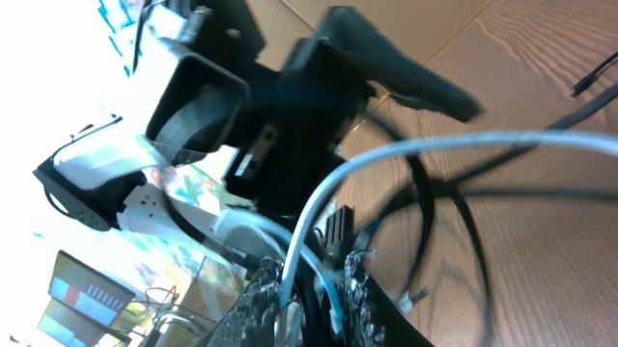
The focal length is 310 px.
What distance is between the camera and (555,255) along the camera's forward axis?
0.939 ft

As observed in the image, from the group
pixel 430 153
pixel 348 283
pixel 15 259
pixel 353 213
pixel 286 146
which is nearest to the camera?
pixel 348 283

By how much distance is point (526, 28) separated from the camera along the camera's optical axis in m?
0.53

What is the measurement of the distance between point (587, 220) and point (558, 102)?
176 mm

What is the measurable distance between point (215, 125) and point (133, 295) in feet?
5.43

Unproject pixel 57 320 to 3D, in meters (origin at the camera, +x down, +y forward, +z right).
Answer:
(0.744, 1.548, -1.240)

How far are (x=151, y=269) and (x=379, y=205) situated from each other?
1435 millimetres

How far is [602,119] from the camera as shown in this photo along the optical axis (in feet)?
1.08

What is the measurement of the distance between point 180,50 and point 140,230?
36.3 centimetres

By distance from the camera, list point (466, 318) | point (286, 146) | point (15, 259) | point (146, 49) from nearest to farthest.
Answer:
point (146, 49) → point (286, 146) → point (466, 318) → point (15, 259)

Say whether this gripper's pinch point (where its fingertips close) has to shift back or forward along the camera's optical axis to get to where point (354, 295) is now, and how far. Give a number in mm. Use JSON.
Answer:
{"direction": "back", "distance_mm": 25}

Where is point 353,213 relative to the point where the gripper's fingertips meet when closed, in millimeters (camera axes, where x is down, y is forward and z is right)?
(51, 550, 98)

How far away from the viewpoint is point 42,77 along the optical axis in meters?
1.01

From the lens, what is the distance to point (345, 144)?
93.8cm

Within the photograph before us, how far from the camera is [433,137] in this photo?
57.0 cm

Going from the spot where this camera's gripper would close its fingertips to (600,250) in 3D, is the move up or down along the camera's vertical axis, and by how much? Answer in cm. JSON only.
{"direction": "down", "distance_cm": 3.2}

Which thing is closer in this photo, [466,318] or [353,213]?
[466,318]

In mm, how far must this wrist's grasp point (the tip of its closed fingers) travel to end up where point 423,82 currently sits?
90

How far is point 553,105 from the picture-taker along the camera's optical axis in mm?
389

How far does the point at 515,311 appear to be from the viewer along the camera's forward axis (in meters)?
0.29

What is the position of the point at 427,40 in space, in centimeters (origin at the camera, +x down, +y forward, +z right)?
(-32.5, 77.4, 30.1)

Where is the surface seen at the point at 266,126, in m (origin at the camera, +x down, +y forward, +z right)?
(-0.026, 0.180, -0.023)

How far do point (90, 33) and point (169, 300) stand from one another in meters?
1.29

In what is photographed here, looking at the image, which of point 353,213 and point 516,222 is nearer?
point 516,222

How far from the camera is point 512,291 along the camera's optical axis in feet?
0.98

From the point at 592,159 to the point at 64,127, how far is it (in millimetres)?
1415
